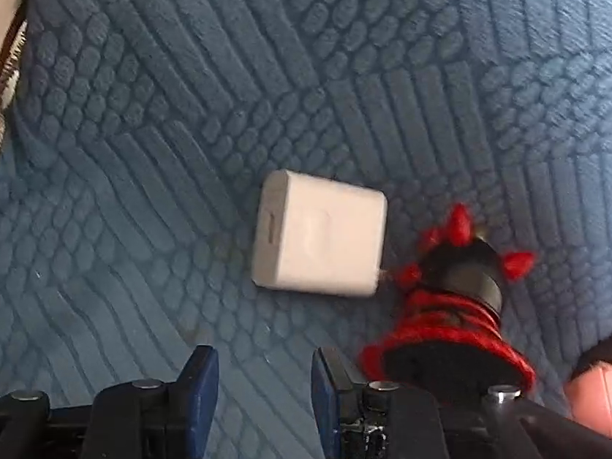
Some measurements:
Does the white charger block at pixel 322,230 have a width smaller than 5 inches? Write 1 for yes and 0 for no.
1
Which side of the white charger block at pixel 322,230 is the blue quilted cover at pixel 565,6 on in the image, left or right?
right
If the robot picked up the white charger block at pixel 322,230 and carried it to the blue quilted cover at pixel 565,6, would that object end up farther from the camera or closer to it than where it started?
closer
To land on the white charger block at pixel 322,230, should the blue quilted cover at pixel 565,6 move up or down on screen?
down
